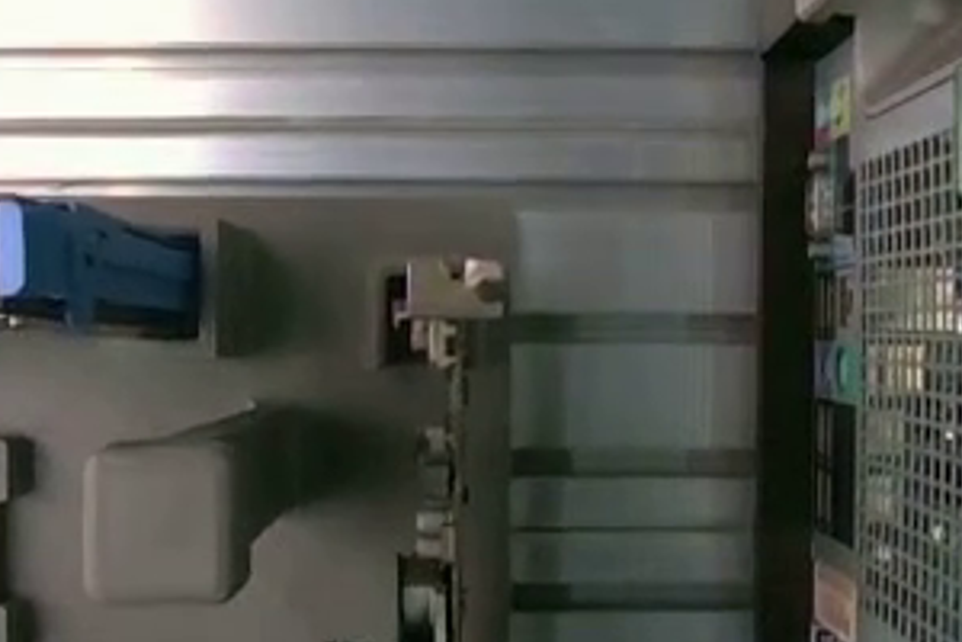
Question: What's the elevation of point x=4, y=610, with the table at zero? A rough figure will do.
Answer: 2 cm

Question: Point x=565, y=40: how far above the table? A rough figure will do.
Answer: 0 cm

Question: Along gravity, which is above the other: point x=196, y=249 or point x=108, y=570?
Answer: point x=108, y=570

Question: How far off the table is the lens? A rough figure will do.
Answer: 38 cm

